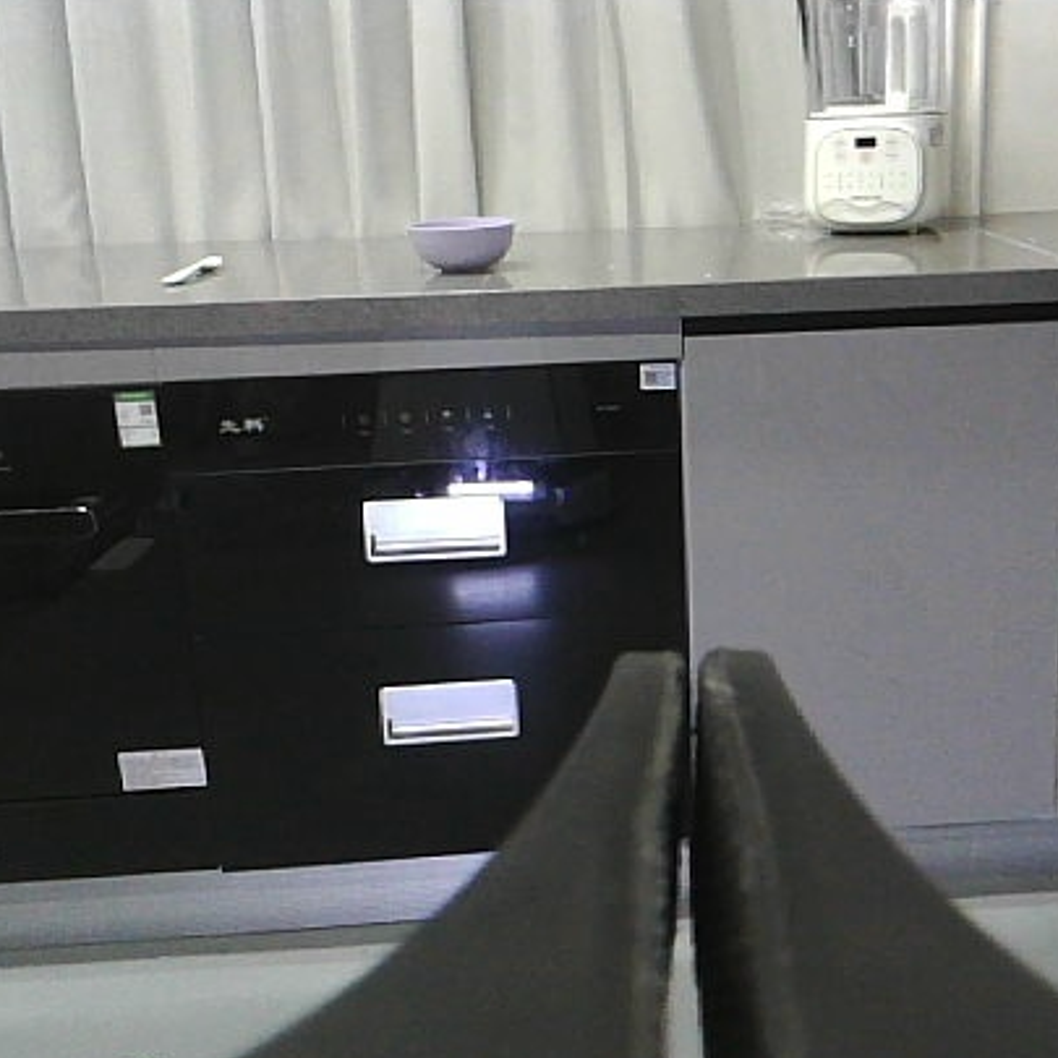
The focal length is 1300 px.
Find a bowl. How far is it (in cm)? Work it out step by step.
Location: (463, 244)
Endpoints: (414, 244), (508, 244)
Size in the image = 508 - 414 = 94 px
Real size ≈ 11.1 cm
Depth = focal length * real size / size in the image = 1300 * 11.1 / 94 = 153.5 cm
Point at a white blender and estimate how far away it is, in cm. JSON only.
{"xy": [881, 19], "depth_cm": 183.9}
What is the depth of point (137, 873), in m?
1.61
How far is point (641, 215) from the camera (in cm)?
209.0
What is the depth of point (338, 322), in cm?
144.5
